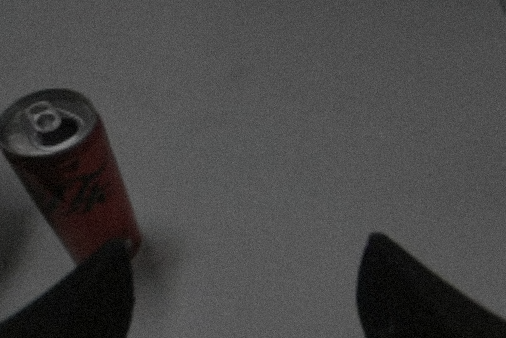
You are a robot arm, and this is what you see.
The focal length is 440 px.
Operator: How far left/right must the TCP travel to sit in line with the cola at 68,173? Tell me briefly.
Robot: 9.3 cm to the left.
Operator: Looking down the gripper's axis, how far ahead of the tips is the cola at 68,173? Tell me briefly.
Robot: 12.0 cm more.
